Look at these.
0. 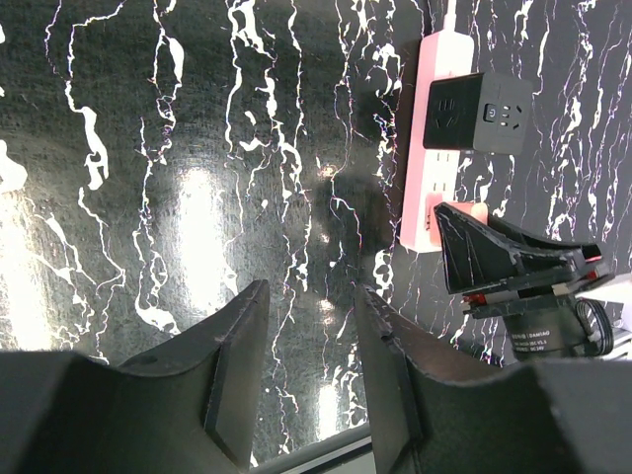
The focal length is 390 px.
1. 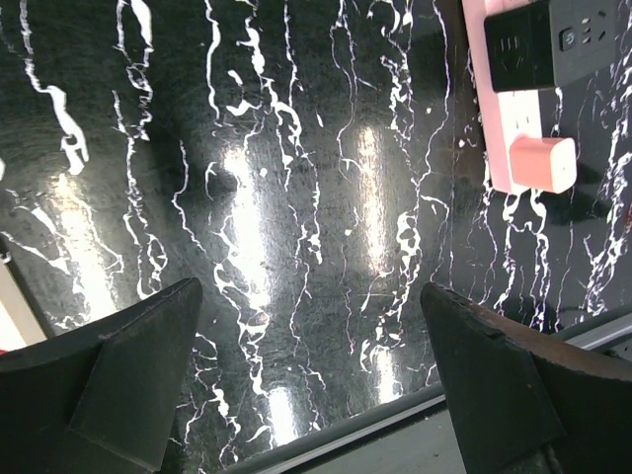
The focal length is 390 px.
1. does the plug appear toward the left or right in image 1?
right
